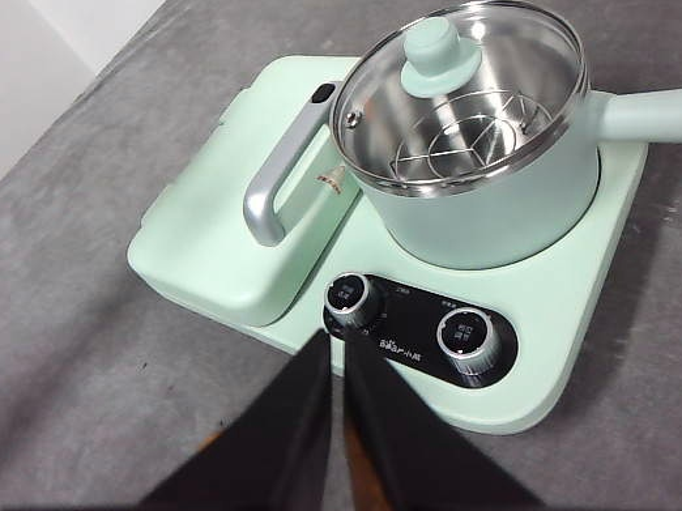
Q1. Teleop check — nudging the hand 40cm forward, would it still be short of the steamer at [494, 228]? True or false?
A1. false

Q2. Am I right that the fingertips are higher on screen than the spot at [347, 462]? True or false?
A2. True.

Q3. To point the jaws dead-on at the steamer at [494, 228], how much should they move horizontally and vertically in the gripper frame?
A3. Go 9.3cm right and 6.4cm down.

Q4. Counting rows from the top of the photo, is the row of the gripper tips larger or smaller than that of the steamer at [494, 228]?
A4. The row number is larger for the gripper tips.

